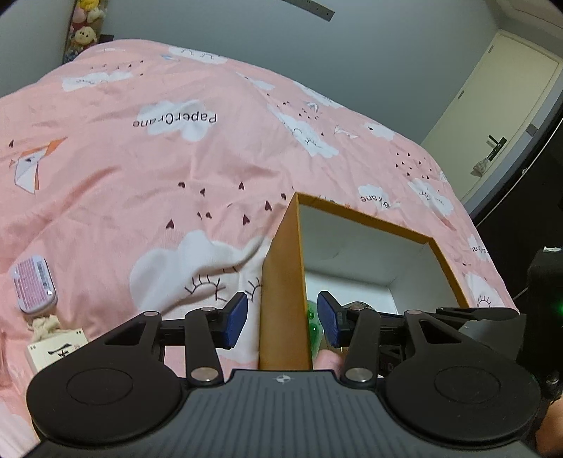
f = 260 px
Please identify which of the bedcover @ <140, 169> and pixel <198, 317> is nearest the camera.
pixel <198, 317>
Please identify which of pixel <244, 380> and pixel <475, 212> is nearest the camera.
pixel <244, 380>
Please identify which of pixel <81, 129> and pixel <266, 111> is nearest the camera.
pixel <81, 129>
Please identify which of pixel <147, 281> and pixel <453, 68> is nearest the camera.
pixel <147, 281>
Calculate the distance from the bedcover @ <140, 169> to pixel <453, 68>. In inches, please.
about 105.7 inches
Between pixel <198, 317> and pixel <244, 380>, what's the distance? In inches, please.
about 1.8 inches
